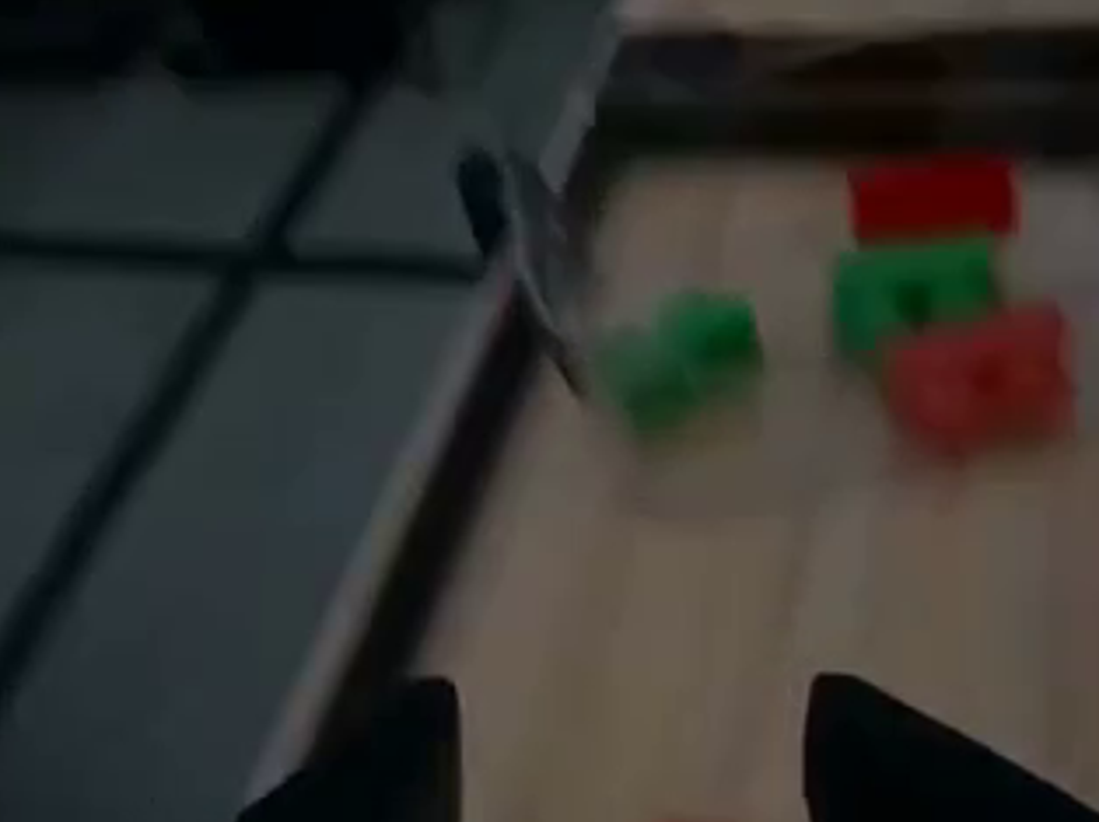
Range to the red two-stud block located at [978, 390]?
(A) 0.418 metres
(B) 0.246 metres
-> (A) 0.418 metres
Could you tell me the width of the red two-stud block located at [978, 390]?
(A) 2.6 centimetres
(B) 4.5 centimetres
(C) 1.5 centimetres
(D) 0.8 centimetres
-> (B) 4.5 centimetres
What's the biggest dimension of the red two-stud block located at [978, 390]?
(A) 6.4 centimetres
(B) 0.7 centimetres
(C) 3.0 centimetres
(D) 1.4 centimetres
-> (A) 6.4 centimetres
